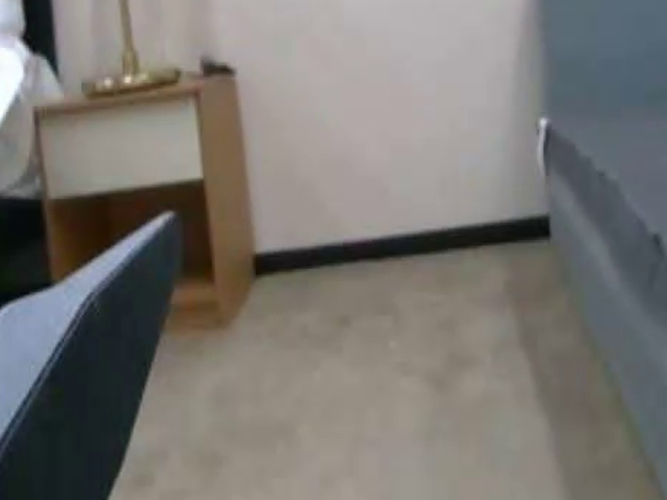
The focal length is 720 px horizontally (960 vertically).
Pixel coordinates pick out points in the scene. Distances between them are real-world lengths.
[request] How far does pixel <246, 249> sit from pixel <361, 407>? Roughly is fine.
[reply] Around 0.7 m.
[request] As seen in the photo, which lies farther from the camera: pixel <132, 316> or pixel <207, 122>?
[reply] pixel <207, 122>
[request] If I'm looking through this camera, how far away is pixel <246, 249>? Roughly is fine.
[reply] Close to 1.9 m.
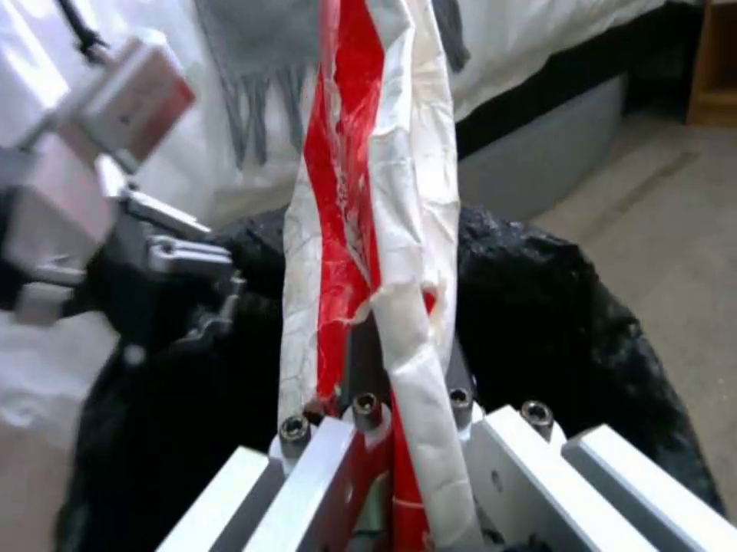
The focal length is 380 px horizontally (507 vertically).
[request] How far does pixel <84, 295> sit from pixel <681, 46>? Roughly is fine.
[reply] Around 1.7 m.
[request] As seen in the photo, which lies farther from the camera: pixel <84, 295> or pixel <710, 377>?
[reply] pixel <710, 377>
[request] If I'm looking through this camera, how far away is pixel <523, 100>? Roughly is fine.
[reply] Close to 0.9 m.
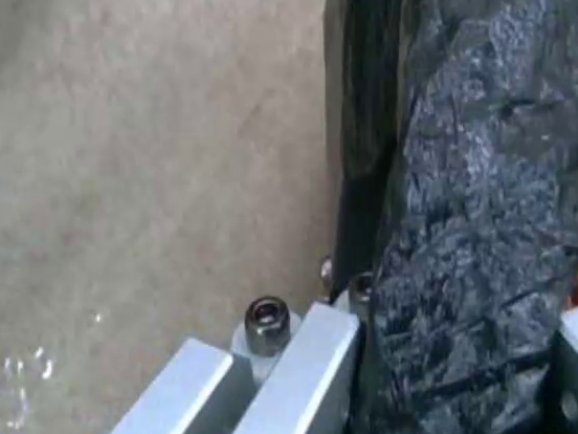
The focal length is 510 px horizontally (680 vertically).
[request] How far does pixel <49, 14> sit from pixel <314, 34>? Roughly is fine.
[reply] Around 0.2 m.
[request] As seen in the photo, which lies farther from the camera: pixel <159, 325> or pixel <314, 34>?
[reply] pixel <314, 34>
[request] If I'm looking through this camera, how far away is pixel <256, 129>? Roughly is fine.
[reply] Close to 0.4 m.
